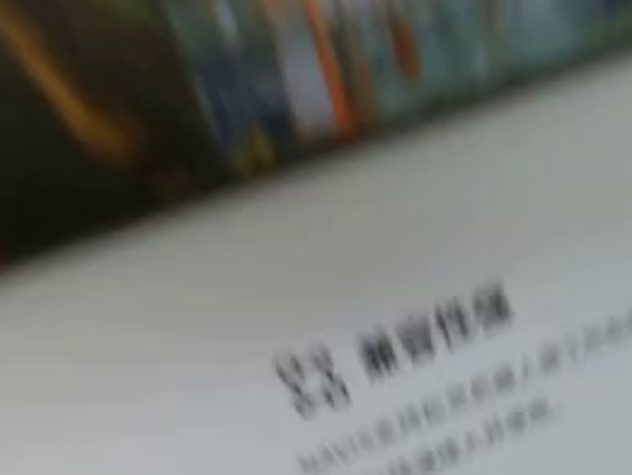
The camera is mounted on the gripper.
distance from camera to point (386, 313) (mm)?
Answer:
about 182 millimetres
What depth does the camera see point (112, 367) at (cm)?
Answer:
about 17.2 centimetres
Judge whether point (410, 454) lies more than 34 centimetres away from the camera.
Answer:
no
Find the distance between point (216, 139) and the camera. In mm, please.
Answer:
about 176 millimetres
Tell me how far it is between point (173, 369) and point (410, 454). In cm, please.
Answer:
about 3.1 centimetres
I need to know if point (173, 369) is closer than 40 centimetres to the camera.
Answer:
yes
